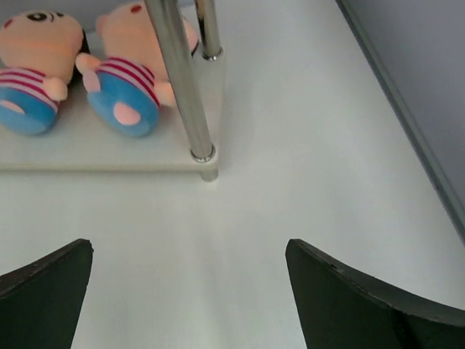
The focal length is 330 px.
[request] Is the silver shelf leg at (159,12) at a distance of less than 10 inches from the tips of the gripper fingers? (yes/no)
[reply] Yes
